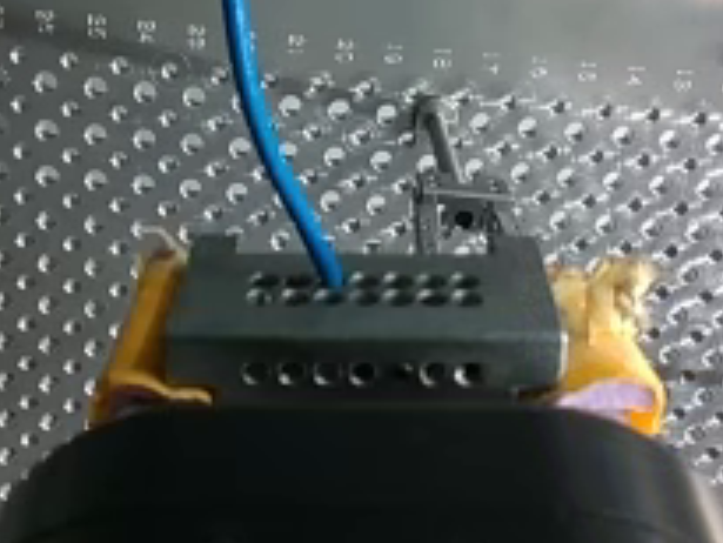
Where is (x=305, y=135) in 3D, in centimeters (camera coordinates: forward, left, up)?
(44.1, 2.4, 5.7)

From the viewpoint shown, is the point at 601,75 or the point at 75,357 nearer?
the point at 601,75

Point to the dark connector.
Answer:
(357,315)

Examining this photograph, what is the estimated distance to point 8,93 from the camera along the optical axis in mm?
430

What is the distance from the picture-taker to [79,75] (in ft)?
1.403

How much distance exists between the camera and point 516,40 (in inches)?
16.77

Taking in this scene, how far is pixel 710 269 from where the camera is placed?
0.469 m

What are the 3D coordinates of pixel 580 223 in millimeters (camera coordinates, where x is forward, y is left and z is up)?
(458, -95, 21)

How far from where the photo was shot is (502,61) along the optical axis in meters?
0.429

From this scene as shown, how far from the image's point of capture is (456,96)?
43.5 cm

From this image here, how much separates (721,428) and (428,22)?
238 mm

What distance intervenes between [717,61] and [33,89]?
28.0 cm

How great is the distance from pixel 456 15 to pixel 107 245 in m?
0.178

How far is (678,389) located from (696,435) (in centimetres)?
2.9

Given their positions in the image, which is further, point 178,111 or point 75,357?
point 75,357

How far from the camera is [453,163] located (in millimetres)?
381

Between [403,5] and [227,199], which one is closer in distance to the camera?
[403,5]

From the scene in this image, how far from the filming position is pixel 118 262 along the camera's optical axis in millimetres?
461
